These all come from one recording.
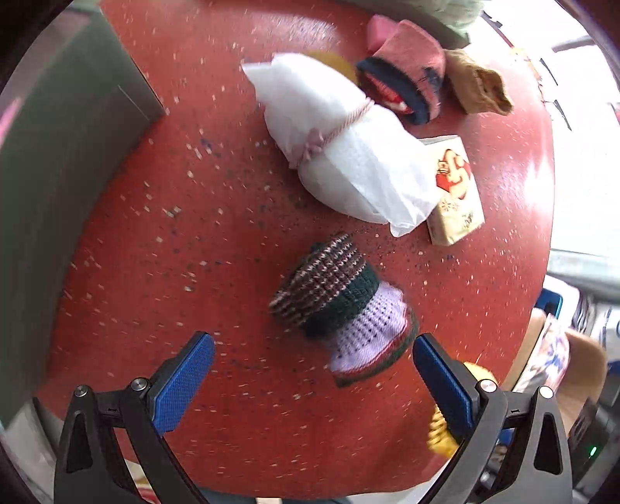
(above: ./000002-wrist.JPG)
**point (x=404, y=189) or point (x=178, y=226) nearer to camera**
point (x=404, y=189)

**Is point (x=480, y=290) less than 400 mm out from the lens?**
yes

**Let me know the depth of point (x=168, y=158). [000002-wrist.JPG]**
roughly 117 mm

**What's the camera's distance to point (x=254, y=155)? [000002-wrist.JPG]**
roughly 130 mm

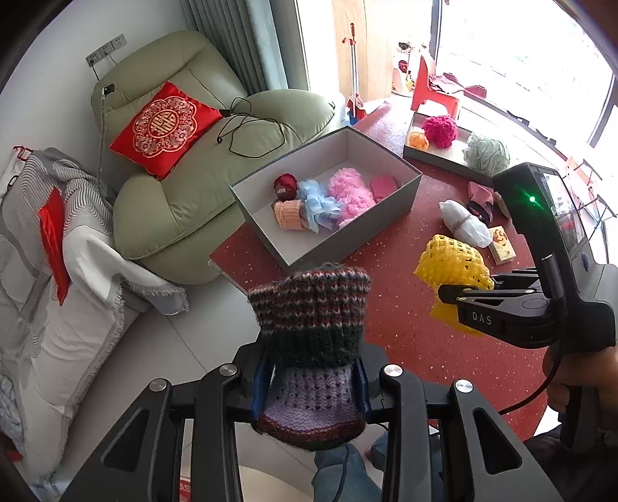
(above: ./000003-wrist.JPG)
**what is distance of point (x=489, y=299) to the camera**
roughly 128 mm

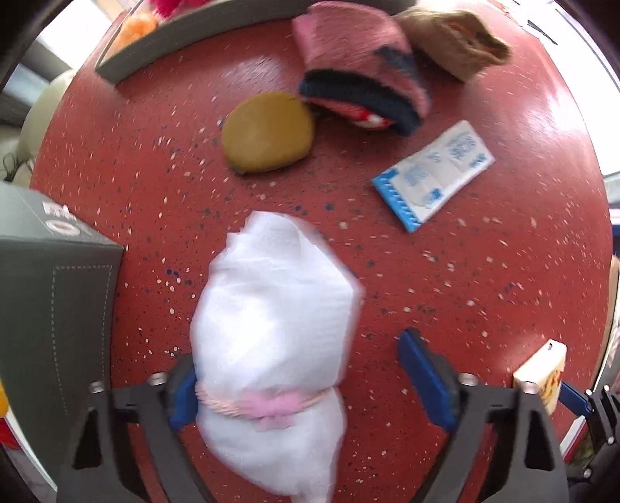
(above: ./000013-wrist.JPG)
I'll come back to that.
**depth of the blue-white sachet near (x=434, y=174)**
roughly 112 mm

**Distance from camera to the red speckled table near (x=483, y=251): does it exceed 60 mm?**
yes

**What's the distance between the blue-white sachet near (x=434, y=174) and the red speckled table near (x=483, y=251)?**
roughly 54 mm

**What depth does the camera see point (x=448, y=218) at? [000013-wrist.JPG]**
roughly 114 mm

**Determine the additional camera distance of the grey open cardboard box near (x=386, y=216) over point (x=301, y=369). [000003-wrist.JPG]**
roughly 317 mm

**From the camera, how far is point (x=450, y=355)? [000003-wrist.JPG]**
roughly 319 mm

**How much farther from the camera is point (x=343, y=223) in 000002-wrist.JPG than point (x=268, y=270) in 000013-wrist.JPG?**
69 mm

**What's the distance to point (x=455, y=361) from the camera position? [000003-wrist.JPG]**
roughly 313 mm

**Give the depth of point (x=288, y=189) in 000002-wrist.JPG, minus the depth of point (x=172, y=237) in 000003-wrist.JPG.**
-539 mm

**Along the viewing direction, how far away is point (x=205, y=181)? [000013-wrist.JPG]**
roughly 117 mm

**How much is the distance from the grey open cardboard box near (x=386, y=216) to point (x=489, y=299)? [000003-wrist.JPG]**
roughly 290 mm

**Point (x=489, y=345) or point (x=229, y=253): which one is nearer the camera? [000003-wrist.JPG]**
point (x=489, y=345)

